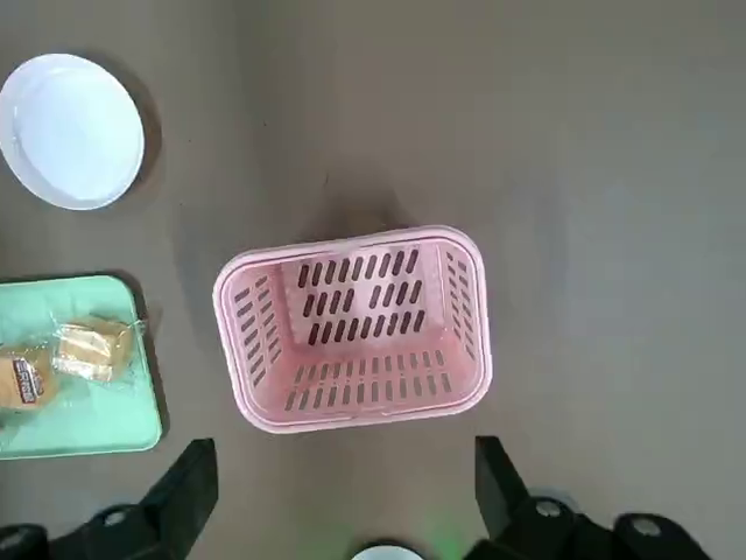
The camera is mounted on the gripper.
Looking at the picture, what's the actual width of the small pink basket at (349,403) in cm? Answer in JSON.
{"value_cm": 27.5}

